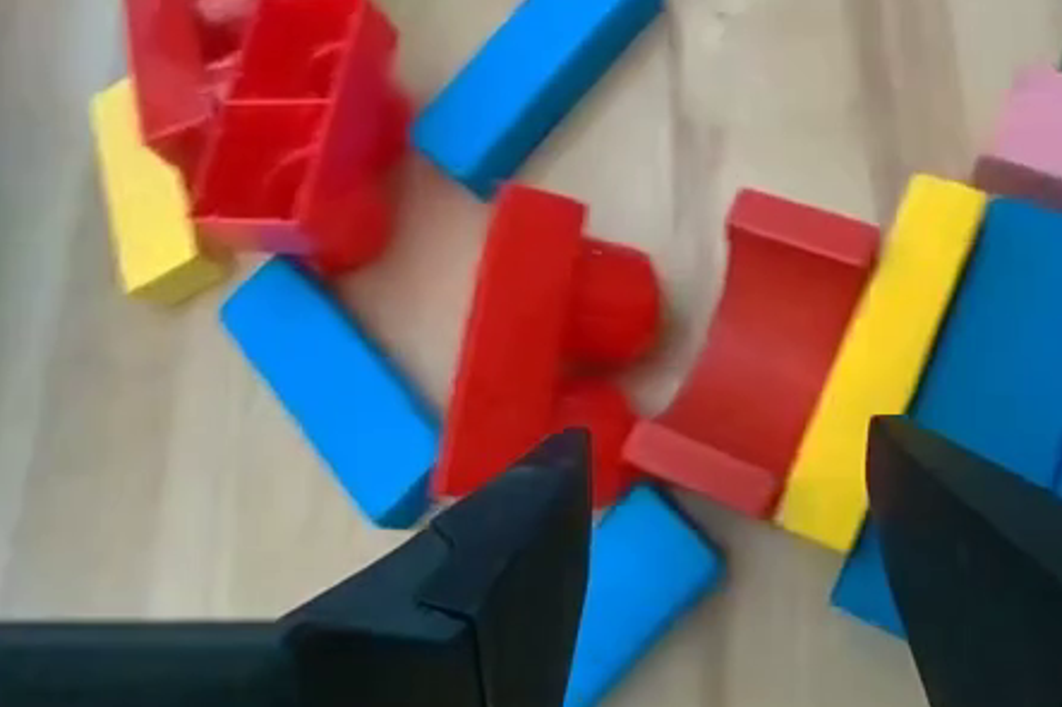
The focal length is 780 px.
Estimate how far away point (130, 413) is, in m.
0.210
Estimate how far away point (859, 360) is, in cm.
14.6
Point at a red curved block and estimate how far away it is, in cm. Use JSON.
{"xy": [717, 446], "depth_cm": 14.8}
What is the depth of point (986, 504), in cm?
7.7
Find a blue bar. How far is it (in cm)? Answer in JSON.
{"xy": [360, 413], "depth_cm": 17.9}
